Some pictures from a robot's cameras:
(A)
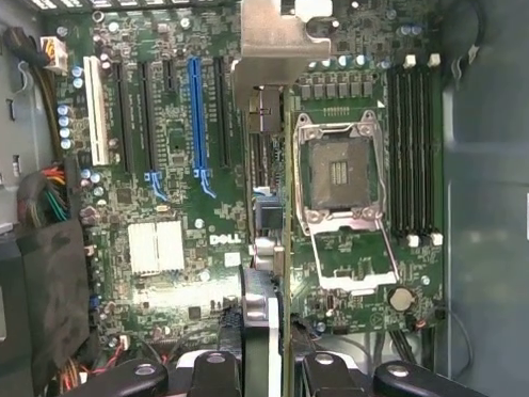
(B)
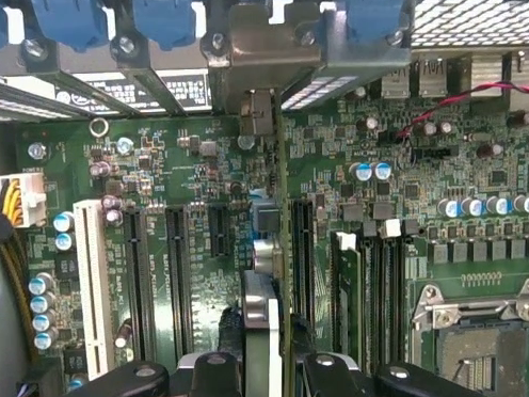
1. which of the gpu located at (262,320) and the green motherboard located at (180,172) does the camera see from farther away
green motherboard
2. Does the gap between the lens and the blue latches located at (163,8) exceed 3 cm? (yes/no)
Yes
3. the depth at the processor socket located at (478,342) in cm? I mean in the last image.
22.8
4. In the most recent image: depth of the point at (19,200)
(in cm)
17.2
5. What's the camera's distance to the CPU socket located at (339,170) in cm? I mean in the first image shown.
35.9
